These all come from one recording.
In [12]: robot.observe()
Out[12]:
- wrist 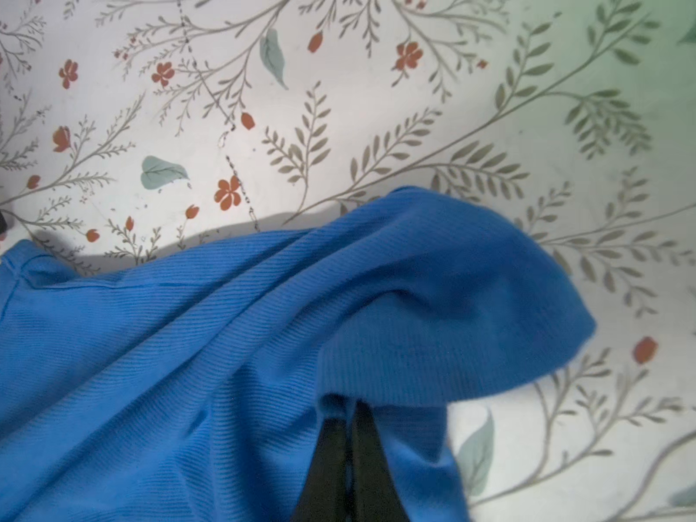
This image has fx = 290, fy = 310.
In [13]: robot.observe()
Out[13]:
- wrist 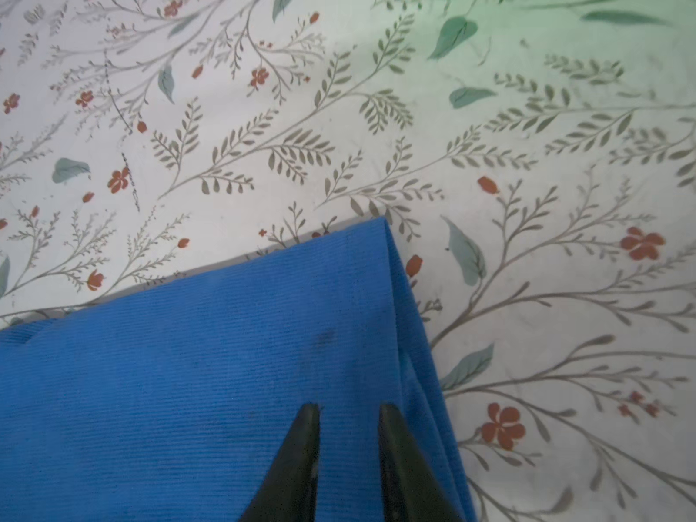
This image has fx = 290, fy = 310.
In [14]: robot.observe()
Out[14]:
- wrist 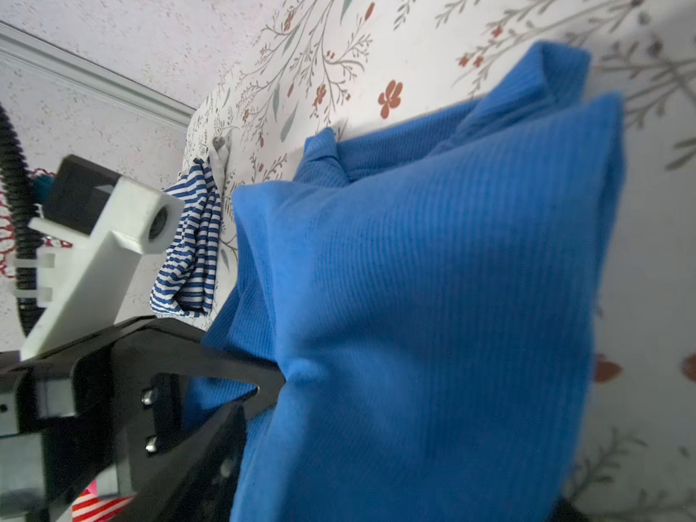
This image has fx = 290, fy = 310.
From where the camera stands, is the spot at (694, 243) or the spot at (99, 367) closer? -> the spot at (694, 243)
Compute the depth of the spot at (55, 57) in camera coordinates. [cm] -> about 44.5 cm
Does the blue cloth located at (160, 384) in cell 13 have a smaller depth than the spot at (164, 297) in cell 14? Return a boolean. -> true
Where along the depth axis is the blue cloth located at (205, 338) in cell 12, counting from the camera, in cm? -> about 13.2 cm
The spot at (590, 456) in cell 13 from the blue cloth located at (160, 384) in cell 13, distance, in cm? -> about 17.6 cm
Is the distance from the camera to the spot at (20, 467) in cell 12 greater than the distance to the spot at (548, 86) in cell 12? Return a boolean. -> true
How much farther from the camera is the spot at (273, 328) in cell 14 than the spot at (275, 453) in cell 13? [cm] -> 2.9 cm
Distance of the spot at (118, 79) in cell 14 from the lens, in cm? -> about 49.1 cm
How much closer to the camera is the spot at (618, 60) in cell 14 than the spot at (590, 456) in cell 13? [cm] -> 2.9 cm
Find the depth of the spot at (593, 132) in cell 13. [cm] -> about 13.3 cm
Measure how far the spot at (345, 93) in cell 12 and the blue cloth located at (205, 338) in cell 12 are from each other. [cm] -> about 12.5 cm
